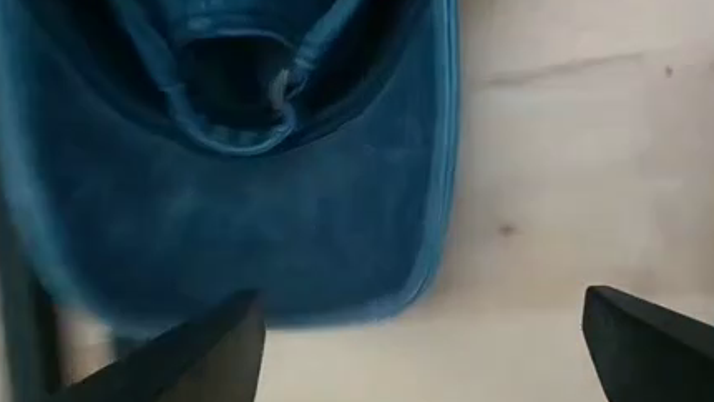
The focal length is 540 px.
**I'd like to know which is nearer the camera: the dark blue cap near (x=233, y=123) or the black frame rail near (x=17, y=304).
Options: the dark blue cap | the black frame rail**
the dark blue cap

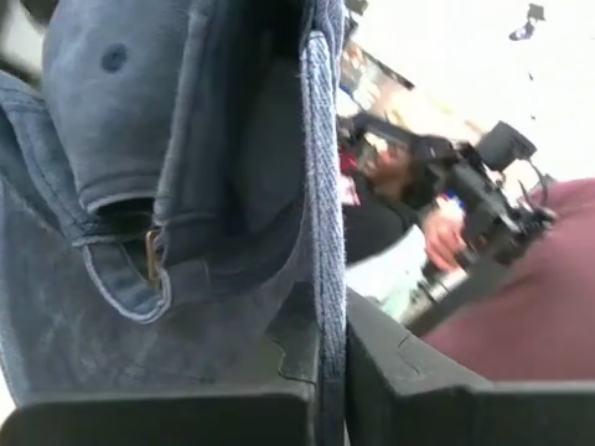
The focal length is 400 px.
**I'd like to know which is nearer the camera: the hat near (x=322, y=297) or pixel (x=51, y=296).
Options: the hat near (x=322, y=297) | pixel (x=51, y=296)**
the hat near (x=322, y=297)

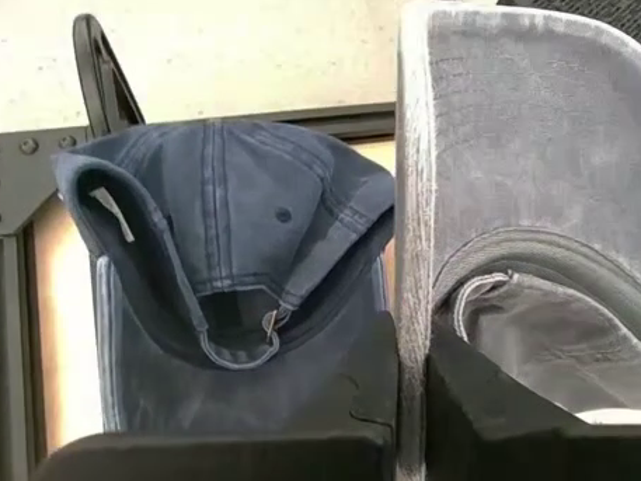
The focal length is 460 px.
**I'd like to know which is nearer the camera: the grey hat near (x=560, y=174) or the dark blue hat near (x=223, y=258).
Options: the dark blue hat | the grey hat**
the grey hat

